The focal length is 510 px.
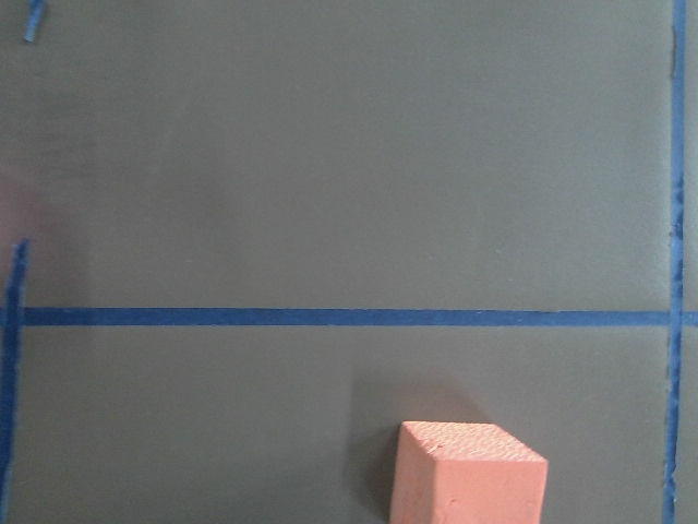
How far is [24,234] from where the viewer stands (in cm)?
26.6

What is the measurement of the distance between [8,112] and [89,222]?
0.070m

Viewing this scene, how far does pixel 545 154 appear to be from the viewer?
32.0cm

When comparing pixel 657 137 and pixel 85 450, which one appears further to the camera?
pixel 657 137

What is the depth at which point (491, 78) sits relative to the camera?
314 mm

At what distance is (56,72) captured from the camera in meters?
0.269

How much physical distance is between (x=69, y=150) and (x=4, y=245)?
0.060 meters

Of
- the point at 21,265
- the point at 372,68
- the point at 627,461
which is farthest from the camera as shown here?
the point at 627,461

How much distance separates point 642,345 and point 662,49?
197mm

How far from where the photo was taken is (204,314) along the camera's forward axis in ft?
0.926

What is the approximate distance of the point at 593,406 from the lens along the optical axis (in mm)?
325

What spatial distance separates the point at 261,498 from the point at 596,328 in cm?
23.1

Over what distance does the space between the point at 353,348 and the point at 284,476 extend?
0.082 metres

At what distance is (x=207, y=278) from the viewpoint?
11.12 inches

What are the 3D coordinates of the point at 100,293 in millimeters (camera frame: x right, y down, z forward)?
(-134, 15, 272)

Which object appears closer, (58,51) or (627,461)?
(58,51)

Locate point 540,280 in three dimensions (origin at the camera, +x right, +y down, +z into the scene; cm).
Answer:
(12.0, 0.9, 31.9)

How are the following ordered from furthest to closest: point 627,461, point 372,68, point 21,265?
1. point 627,461
2. point 372,68
3. point 21,265

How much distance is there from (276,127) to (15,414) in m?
0.207

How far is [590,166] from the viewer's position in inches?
12.82

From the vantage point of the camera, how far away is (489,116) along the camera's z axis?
313 mm

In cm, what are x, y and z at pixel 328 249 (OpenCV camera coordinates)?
(-1.2, -0.9, 29.5)

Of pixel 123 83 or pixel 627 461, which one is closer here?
pixel 123 83
